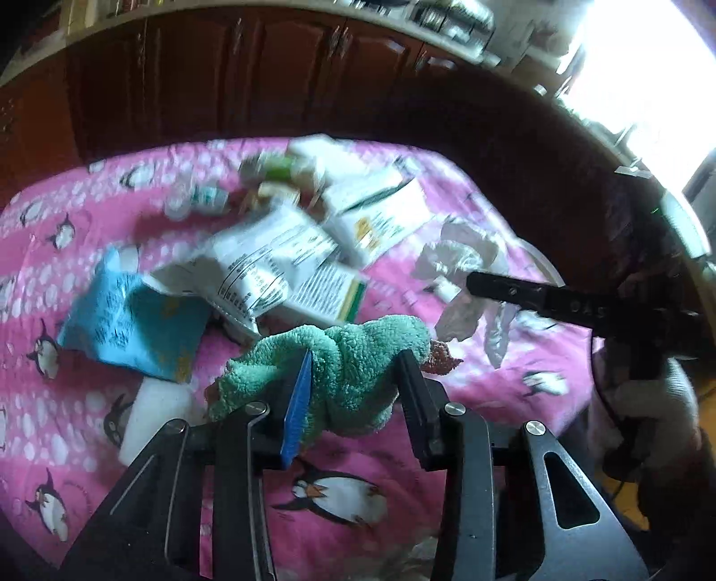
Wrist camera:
Where along the depth axis is the green cloth at 354,358, counting from the camera in cm? Write numbers in words.
Answer: Eleven centimetres
Is the surface at 119,296 further back in the scene than the surface at 556,260?
Answer: Nope
Compared with the surface at 219,95, is the surface at 142,366 closer to the camera?
Answer: Yep
Find the distance between the surface at 247,281 and the camera. Answer in cm. Write numbers in words.
Answer: Fourteen centimetres
Is the surface at 250,110 nearer than 220 centimetres to the camera or not?
Answer: Yep
The surface at 452,317 is how far from the camera in cm? Write numbers in words.
Answer: Eighteen centimetres
Find the distance between the surface at 142,366 and the green cloth at 354,358. Answer in cm. Write numbers in words.
Answer: Thirteen centimetres
Estimate the distance that separates the surface at 250,110 and the surface at 247,281. Answer in cm. Write numbers in words.
Answer: One hundred twenty-one centimetres
